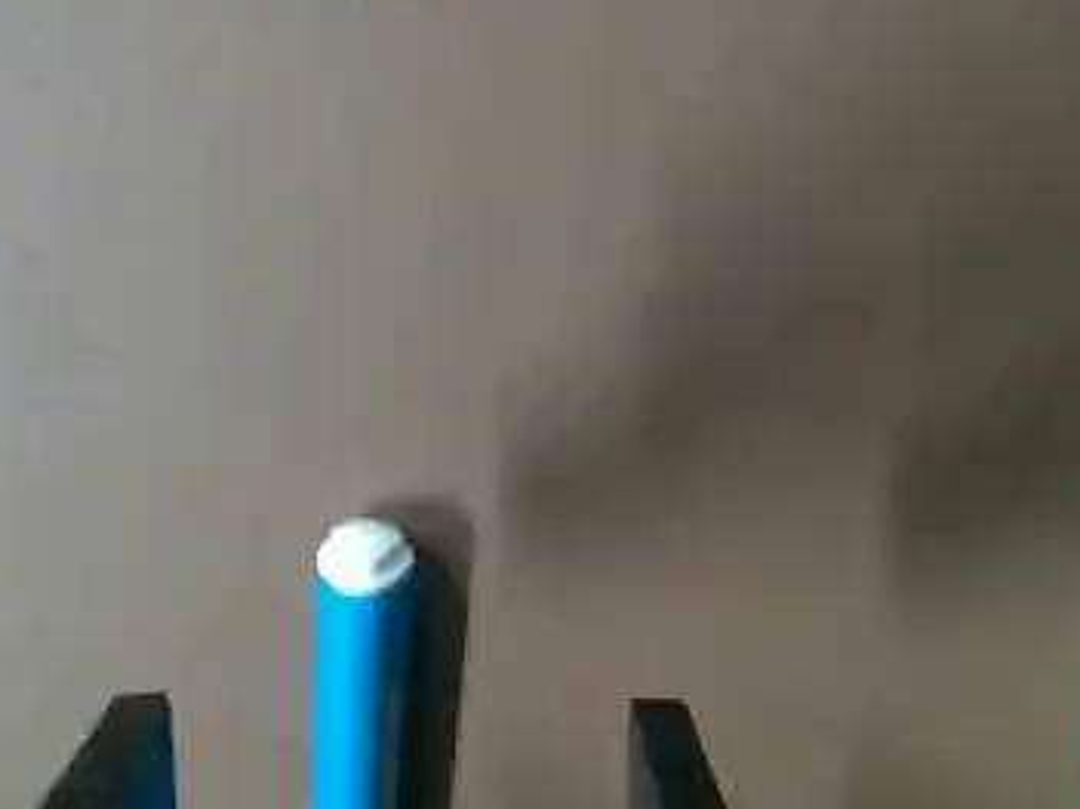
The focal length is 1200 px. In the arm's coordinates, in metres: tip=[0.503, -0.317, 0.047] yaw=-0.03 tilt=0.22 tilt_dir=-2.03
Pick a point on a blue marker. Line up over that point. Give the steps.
Blue marker: pixel (367, 555)
Where the gripper would land: (442, 583)
Gap right in the picture ~ -0.011 m
Gap up in the picture ~ 0.008 m
Picture right, in the arm's axes = (cos(yaw), sin(yaw)) = (cos(-0.03), sin(-0.03)) = (1.000, -0.030)
Picture up, in the arm's axes = (-sin(yaw), cos(yaw)) = (0.030, 1.000)
Move = gap right * picture right + gap up * picture up = -0.011 * (1.000, -0.030) + 0.008 * (0.030, 1.000) = (-0.011, 0.008) m
New position = tip + move = (0.503, -0.317) + (-0.011, 0.008) = (0.492, -0.309) m
Length of the move = sqrt((-0.011)**2 + 0.008**2) = 0.014 m
Lined up before moving (within 0.02 m)? 0.014 < 0.02, so yes
